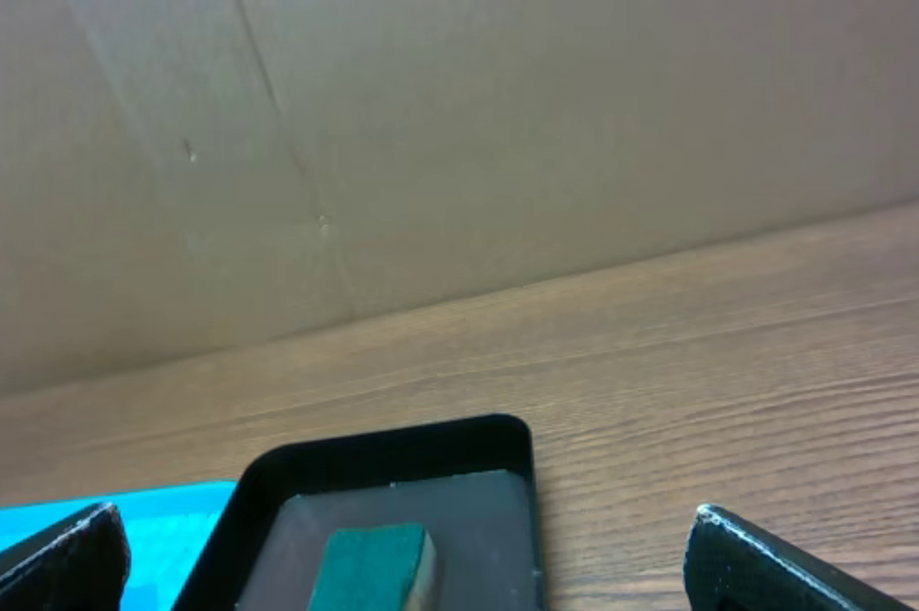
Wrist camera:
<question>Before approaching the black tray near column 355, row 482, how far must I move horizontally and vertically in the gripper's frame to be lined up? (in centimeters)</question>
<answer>Left 3.4 centimeters; down 19.2 centimeters</answer>
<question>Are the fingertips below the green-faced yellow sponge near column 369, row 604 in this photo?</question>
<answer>No</answer>
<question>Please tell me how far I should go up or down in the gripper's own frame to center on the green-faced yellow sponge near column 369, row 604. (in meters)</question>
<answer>Down 0.160 meters</answer>
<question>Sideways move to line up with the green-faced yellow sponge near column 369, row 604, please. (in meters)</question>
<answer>Left 0.016 meters</answer>
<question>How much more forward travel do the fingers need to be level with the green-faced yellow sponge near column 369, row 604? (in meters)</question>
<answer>0.119 meters</answer>
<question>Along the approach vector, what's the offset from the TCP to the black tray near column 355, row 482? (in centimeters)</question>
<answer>24.2 centimeters</answer>
